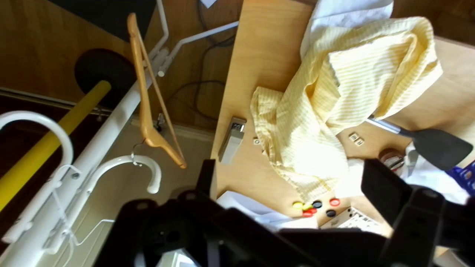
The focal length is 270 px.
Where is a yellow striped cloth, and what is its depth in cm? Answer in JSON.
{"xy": [370, 68], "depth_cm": 53.9}
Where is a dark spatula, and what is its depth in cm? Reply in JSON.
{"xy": [442, 148], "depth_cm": 65.8}
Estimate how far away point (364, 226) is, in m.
0.864
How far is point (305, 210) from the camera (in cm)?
87.7
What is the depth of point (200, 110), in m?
1.538
